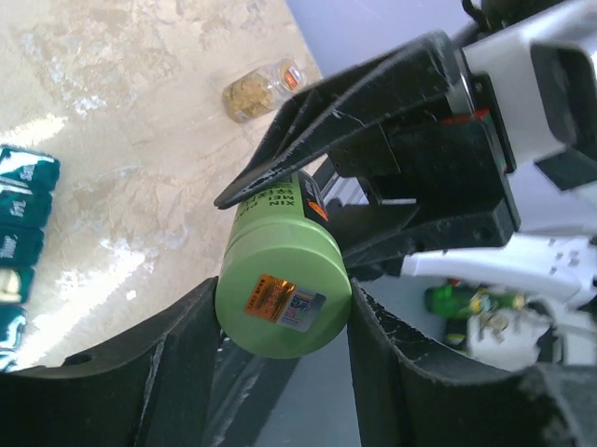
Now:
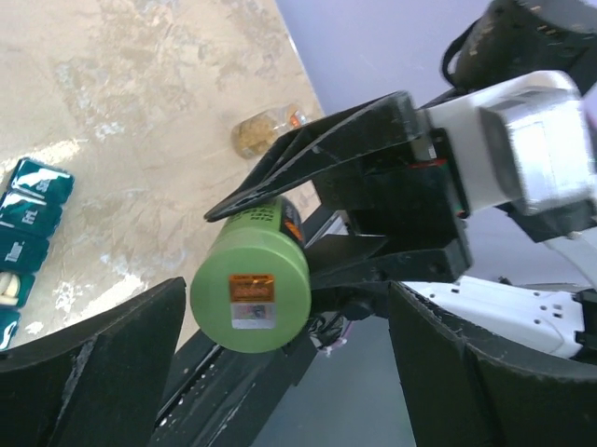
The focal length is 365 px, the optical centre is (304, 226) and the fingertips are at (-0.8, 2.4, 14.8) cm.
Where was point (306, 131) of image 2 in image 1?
[317, 93]
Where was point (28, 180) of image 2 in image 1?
[9, 168]
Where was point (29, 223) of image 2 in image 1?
[19, 216]
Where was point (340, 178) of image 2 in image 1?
[360, 142]
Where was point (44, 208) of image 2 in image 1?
[32, 197]
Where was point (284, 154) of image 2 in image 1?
[295, 122]
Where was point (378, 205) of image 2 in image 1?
[405, 169]
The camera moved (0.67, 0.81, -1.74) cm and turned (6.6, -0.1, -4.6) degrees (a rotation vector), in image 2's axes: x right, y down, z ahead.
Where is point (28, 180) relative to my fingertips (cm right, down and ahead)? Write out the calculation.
Same point in image 1: (9, 168)
Lens distortion: small, but the point shifts too little to triangulate reliably
Depth by eye ≈ 28.1 cm
Right of the camera ≈ -21.6 cm
Down from the camera ≈ -3.6 cm
From the fingertips = (right, down, depth) - fingertips = (-21.6, -3.6, 28.1) - (-0.8, 2.4, 14.8) = (-20.8, -6.0, 13.3) cm
Between the fingers? no
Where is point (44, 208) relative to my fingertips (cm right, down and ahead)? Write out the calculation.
Same point in image 1: (32, 197)
Lens distortion: small
Without the rotation = (32, 197) rotated by (-6.6, 0.1, 4.6) degrees = (36, 218)
Disparity in y = 218 - 208 = 10 px
Pixels from centre = 218 - 226 = -8 px
Depth = (focal length * move down - pixels from centre * move ahead) / disparity = (365 * 0.81 - (-8) * (-1.74)) / 10 = (295.65 - 13.92) / 10 = 281.73 / 10 = 28.2 cm
Right of the camera ≈ -20.4 cm
Down from the camera ≈ -1.4 cm
From the fingertips = (right, down, depth) - fingertips = (-20.4, -1.4, 28.2) - (-0.8, 2.4, 14.8) = (-19.6, -3.8, 13.4) cm
Between the fingers? no
